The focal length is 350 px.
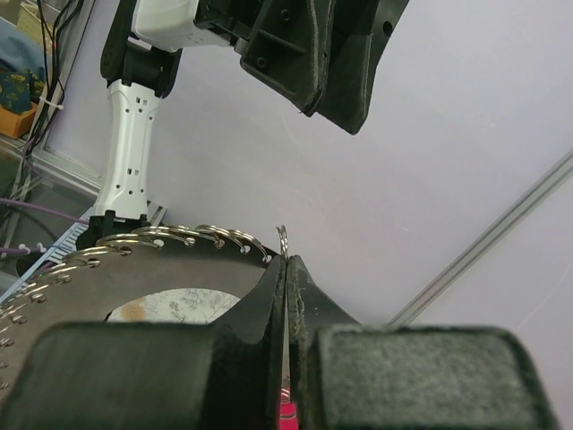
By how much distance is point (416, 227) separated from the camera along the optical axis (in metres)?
0.89

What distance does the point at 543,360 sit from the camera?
2.182 feet

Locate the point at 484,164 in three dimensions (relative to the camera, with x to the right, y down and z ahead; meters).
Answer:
(0.456, -0.128, 0.812)

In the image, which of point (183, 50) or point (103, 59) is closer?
point (103, 59)

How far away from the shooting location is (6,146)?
0.69m

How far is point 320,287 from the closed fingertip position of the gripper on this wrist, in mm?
842

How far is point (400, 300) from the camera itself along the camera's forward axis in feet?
3.31

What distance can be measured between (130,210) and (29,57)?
0.62m

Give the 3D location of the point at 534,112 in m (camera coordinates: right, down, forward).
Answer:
(0.533, -0.233, 0.756)

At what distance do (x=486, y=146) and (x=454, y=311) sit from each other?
417 millimetres

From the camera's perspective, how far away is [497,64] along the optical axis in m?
0.71

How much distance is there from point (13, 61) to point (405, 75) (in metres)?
0.87

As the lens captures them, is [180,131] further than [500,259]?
No

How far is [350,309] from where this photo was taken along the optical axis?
101.5cm

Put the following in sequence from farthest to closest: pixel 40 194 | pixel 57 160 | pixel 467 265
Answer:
pixel 467 265 → pixel 57 160 → pixel 40 194

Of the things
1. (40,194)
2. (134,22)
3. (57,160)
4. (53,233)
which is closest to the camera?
(134,22)

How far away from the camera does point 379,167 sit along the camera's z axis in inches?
31.89

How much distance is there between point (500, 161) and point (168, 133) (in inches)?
29.79

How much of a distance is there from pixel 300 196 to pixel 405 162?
25.4 cm

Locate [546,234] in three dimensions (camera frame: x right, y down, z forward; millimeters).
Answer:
(580, 34, 783)

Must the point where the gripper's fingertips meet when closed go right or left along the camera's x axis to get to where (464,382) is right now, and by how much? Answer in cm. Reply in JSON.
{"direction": "right", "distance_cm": 1.6}

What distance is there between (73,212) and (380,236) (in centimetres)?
69.6

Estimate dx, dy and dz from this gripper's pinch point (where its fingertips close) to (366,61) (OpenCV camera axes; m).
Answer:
(0.043, -0.106, 0.045)

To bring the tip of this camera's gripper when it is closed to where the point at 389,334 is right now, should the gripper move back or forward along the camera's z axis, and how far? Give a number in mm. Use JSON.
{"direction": "back", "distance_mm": 115}

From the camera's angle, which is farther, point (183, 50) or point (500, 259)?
point (500, 259)

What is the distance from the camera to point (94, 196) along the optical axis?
751 mm

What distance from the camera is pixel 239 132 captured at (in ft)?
2.48
